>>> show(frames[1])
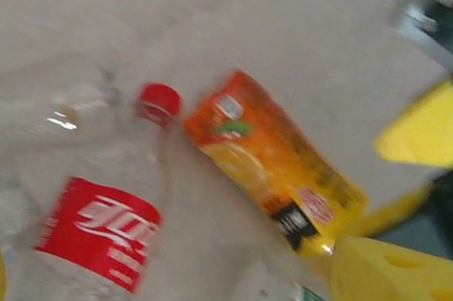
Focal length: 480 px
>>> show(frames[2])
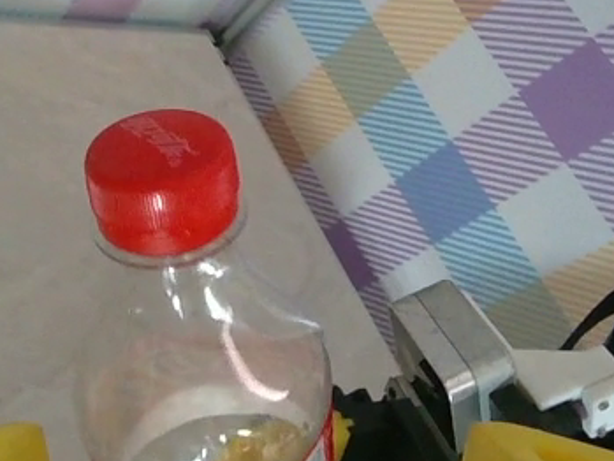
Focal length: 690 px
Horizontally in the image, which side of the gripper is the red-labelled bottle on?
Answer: left
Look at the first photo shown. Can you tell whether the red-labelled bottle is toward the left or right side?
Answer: left
